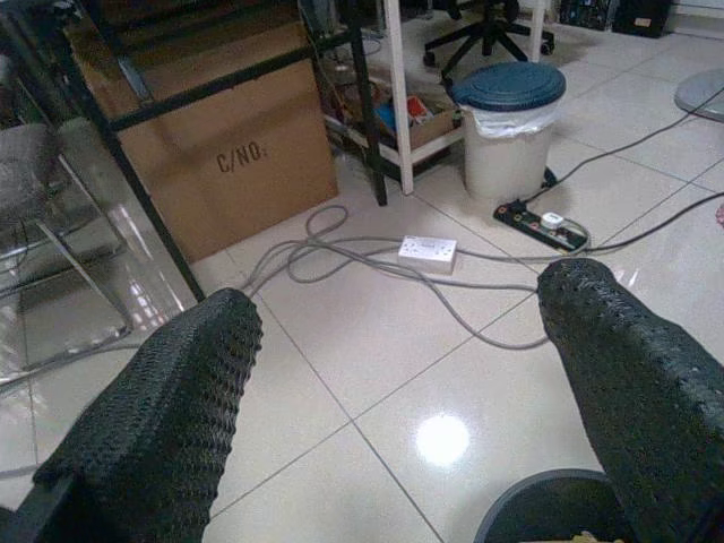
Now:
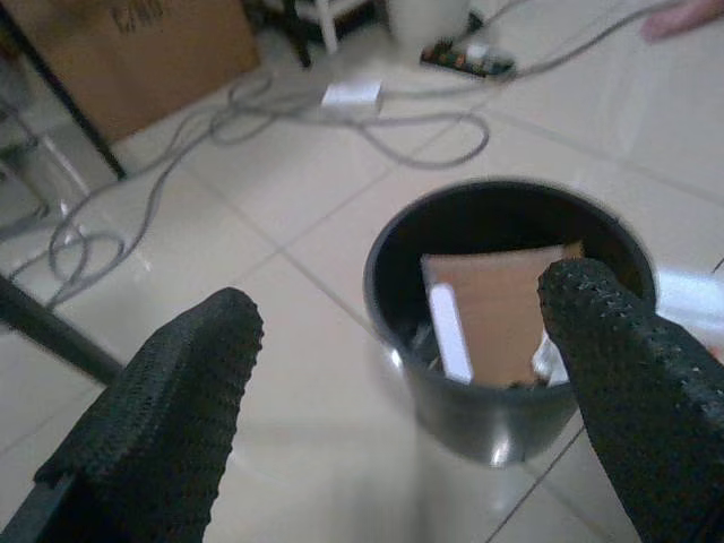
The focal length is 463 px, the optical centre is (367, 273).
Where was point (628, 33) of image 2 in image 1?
[705, 214]
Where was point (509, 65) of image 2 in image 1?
[583, 240]
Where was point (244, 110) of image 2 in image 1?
[323, 246]
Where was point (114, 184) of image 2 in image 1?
hidden
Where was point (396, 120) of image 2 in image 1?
[469, 283]
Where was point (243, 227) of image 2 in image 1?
[316, 386]
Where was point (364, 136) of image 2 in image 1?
[438, 296]
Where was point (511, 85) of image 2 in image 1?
hidden
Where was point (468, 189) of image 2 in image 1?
[568, 475]
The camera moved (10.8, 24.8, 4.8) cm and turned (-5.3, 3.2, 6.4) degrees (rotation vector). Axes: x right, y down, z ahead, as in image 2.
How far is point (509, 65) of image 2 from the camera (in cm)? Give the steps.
Same point in image 1: (583, 240)
Lens distortion: small
Without the rotation = (583, 240) rotated by (5.3, -3.2, -6.4) degrees = (548, 176)
Parallax in y = 176 − 65 = 111 px
Pixels from centre = 176 − 273 = -97 px
Depth = (focal length × move down − pixels from centre × move ahead) / parallax = (463 × 24.8 − (-97) × 4.8) / 111 = (11482.4 − (-465.6)) / 111 = 11948 / 111 = 107.6 cm
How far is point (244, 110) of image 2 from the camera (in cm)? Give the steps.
Same point in image 1: (323, 246)
Lens distortion: small
Without the rotation = (323, 246) rotated by (5.3, -3.2, -6.4) degrees = (291, 209)
Parallax in y = 209 − 110 = 99 px
Pixels from centre = 209 − 273 = -64 px
Depth = (focal length × move down − pixels from centre × move ahead) / parallax = (463 × 24.8 − (-64) × 4.8) / 99 = (11482.4 − (-307.2)) / 99 = 11789.6 / 99 = 119.1 cm
